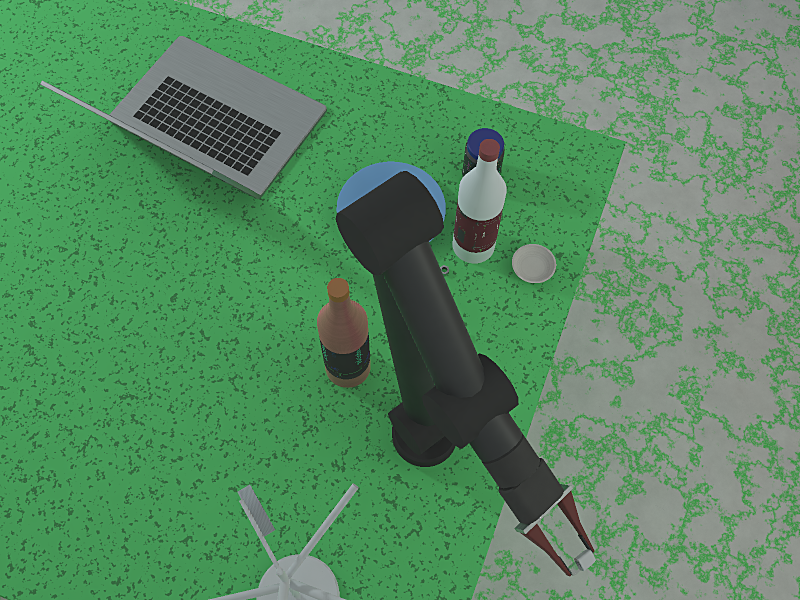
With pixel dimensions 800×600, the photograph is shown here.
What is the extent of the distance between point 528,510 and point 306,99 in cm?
96.4

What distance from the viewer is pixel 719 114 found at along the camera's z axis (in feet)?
8.553

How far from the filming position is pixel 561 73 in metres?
2.667

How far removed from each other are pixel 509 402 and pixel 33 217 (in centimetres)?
100.5

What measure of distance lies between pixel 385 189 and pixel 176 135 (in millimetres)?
860

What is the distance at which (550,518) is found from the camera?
2110 mm

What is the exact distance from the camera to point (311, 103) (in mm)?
1736

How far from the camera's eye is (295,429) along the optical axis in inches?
57.95

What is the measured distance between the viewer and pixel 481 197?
1.422 metres

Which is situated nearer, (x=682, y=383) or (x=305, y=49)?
(x=305, y=49)

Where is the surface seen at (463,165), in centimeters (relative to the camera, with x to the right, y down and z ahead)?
(11.6, -24.5, 164.7)

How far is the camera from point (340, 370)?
4.700ft

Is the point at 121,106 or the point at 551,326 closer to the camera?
the point at 551,326

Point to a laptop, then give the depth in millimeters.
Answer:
(216, 115), 1722 millimeters

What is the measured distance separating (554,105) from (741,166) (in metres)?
0.549

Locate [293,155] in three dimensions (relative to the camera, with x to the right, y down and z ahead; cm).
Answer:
(-20.0, -27.1, 169.7)

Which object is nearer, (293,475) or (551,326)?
(293,475)

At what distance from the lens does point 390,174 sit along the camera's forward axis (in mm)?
1667
